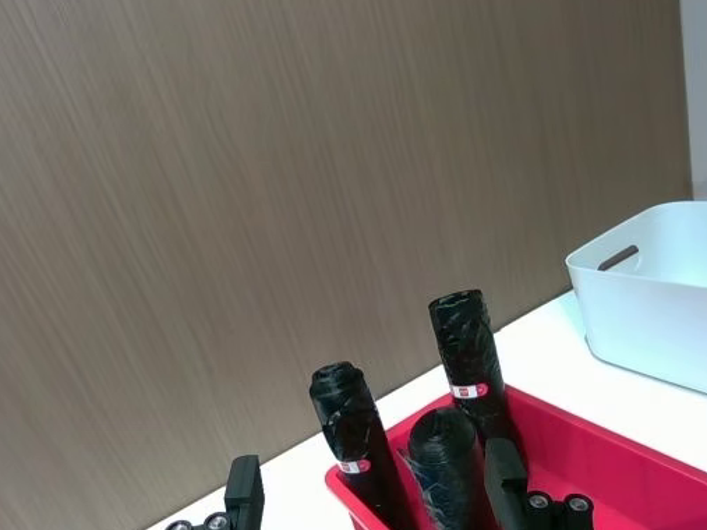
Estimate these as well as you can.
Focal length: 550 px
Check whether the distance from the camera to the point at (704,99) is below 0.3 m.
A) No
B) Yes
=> A)
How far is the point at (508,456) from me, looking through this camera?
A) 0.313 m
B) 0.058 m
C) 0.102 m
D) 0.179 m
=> D)
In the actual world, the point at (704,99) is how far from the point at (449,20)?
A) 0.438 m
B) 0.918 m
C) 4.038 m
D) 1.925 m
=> A)
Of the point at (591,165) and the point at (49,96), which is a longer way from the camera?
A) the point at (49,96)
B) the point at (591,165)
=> B)
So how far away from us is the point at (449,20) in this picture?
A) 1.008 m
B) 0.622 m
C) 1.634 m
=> B)
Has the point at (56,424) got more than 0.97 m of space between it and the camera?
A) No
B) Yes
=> A)
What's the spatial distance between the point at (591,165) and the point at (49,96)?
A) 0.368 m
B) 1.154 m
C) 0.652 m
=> C)
